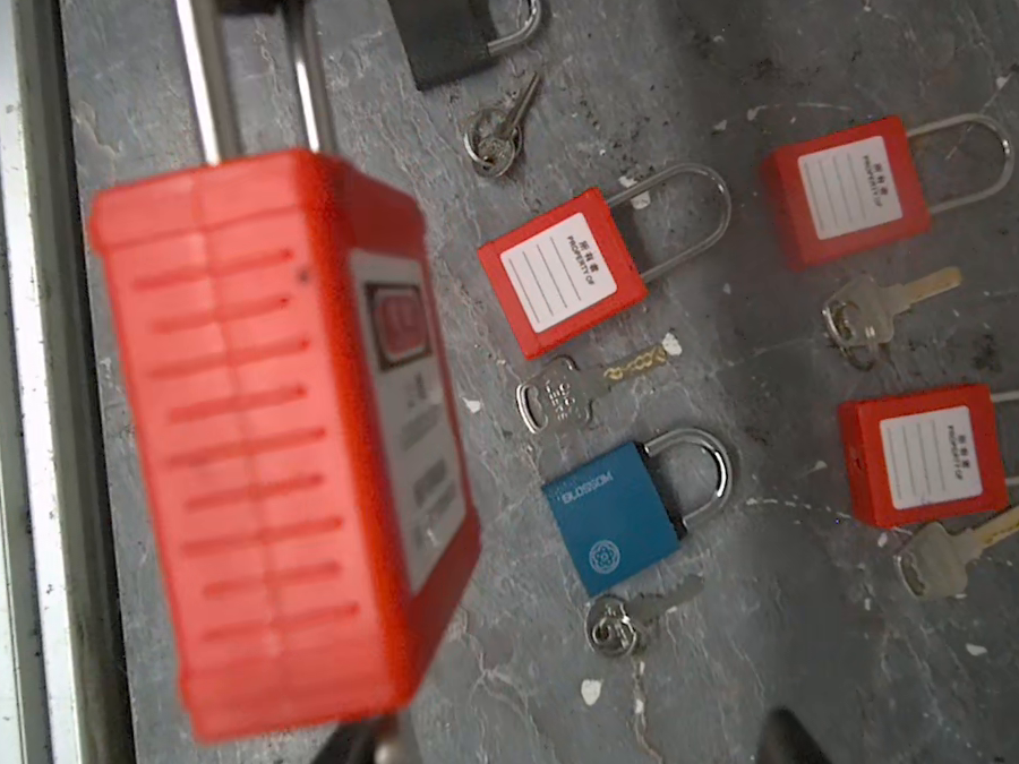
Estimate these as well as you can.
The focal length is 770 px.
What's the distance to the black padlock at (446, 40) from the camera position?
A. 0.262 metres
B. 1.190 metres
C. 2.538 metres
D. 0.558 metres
A. 0.262 metres
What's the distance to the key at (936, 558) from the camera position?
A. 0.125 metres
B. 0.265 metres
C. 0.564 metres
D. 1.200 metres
B. 0.265 metres
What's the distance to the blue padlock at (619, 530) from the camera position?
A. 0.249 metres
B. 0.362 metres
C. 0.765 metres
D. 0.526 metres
A. 0.249 metres
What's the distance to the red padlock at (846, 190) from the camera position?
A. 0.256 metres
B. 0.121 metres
A. 0.256 metres
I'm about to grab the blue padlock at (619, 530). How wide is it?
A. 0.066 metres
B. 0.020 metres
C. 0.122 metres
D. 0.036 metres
D. 0.036 metres
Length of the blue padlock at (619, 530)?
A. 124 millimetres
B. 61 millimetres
B. 61 millimetres
